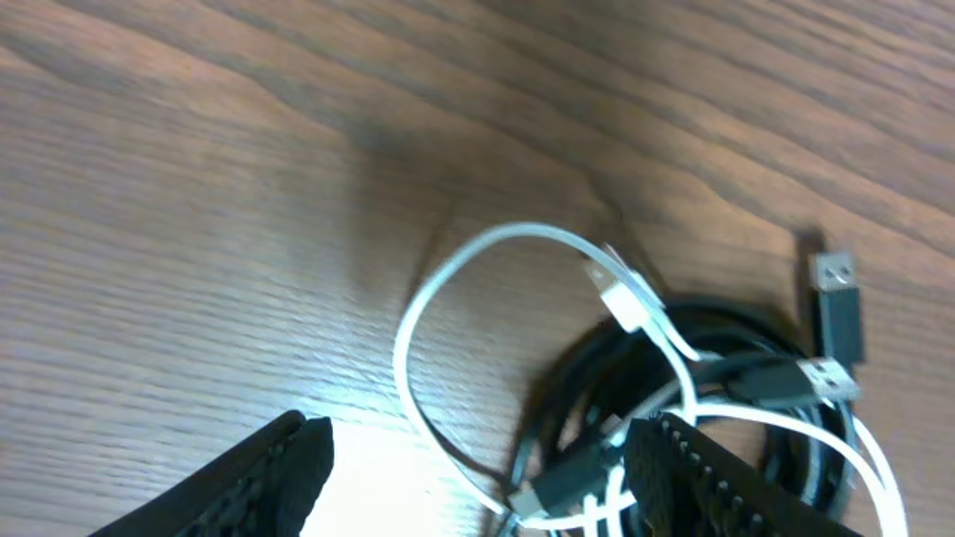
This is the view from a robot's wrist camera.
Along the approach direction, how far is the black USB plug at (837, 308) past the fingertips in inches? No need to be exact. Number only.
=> 3
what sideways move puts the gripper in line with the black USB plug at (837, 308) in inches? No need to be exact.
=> right: 5
